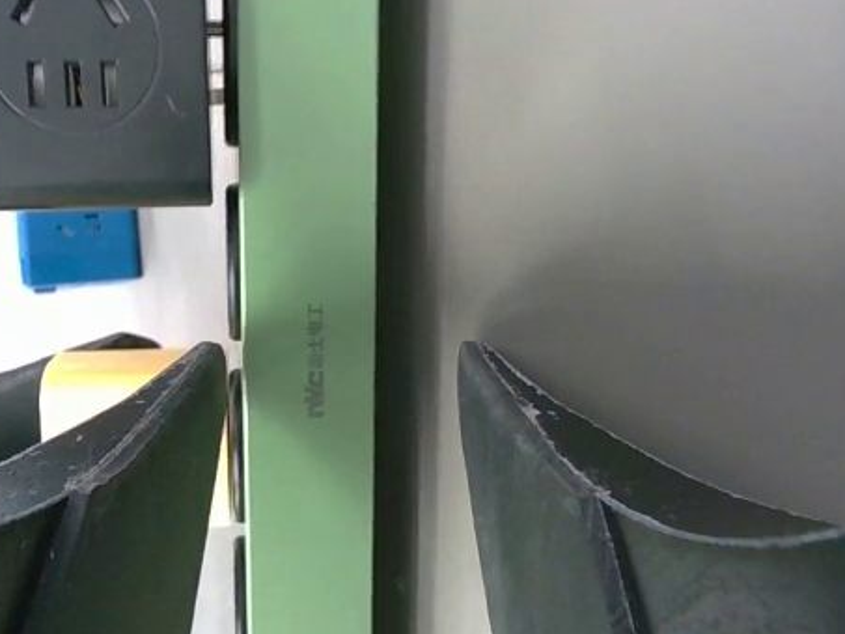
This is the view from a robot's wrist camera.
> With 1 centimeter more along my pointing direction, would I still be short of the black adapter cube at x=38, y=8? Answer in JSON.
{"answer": true}
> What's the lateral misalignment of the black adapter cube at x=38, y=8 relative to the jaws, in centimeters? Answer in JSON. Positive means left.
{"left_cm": 5.0}
